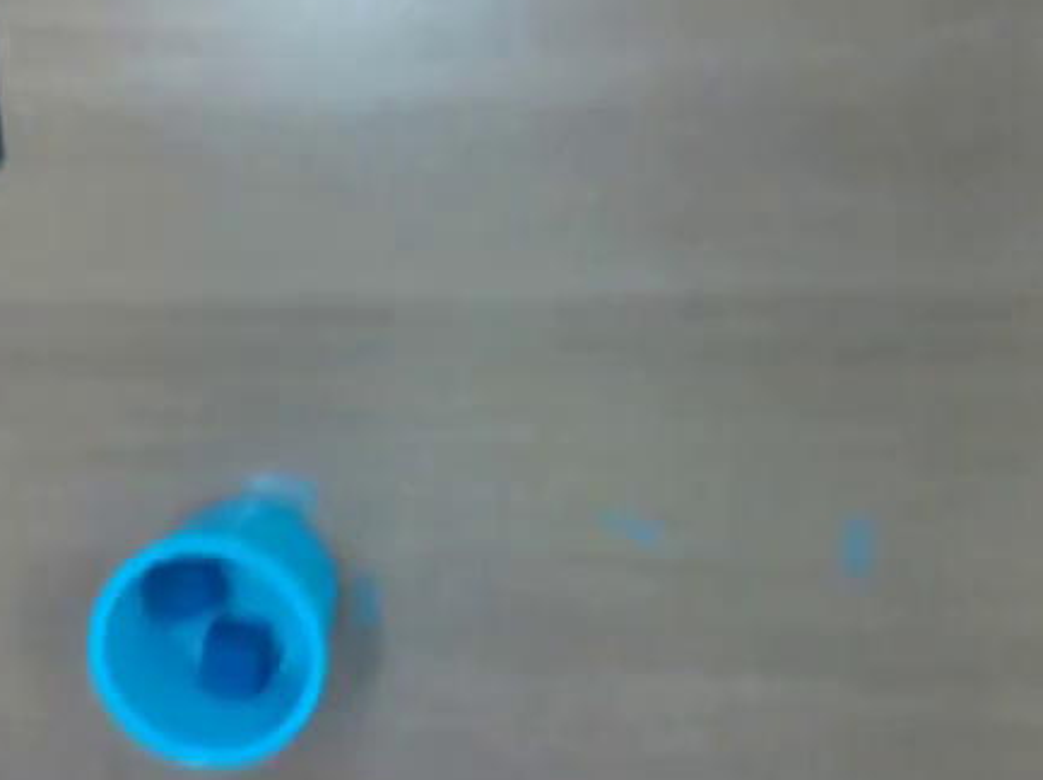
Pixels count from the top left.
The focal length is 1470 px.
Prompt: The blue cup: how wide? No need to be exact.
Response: about 110 mm

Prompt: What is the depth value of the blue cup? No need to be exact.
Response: about 651 mm

